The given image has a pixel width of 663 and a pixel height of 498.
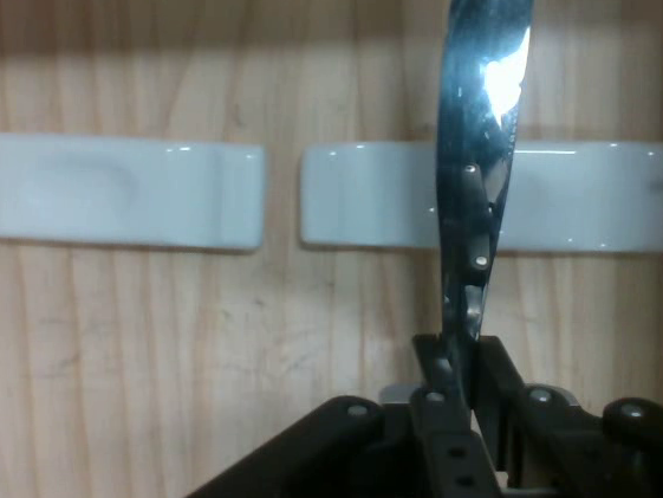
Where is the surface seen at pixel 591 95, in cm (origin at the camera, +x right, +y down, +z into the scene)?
(7.9, -4.7, 21.9)

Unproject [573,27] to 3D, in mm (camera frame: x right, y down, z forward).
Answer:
(73, -67, 217)

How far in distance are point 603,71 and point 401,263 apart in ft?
0.278

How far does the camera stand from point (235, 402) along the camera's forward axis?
0.243m

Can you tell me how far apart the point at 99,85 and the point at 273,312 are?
0.094 metres

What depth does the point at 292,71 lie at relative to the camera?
22.7cm

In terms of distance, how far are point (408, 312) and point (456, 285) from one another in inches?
2.32

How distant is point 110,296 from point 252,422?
0.064m

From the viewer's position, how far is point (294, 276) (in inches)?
9.24

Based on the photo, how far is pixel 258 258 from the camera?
0.236m

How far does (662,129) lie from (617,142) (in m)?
0.014

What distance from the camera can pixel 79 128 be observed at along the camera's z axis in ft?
0.781

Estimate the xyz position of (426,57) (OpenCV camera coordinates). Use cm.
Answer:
(2.9, -5.9, 22.2)

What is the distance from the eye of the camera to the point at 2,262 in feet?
0.810

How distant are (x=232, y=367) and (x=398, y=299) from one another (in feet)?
0.200

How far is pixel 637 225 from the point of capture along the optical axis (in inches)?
8.67

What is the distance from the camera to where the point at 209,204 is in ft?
0.765

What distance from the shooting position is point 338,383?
238 millimetres
